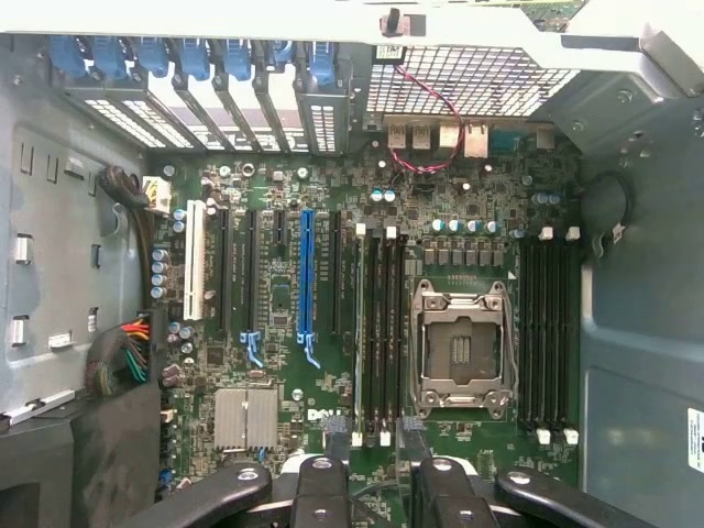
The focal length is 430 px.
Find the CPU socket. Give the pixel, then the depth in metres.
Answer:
[457, 347], 0.323 metres

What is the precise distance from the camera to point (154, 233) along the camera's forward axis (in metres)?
0.32

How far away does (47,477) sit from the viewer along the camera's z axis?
19.4 centimetres

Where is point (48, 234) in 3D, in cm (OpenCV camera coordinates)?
(-15.6, -1.8, 22.1)

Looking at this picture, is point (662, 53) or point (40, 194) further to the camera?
point (40, 194)

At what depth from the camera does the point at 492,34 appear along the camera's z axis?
0.18m

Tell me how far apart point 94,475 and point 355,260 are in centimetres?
20.5

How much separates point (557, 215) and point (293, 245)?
0.20 metres

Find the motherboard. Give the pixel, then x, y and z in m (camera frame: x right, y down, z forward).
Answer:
(274, 187), at (-0.058, -0.062, 0.327)

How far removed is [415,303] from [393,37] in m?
0.19

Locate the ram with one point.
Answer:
[360, 330]

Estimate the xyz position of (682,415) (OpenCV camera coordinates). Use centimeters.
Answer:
(17.8, 7.9, 23.0)

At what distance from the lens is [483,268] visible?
0.33m

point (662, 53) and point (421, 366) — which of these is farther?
point (421, 366)

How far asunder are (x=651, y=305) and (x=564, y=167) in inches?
4.97

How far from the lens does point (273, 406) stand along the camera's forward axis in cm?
31.6

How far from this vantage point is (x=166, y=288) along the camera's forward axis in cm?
32.2

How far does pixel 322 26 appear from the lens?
0.581 feet

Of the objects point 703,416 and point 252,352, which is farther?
point 252,352

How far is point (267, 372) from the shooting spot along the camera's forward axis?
1.057ft
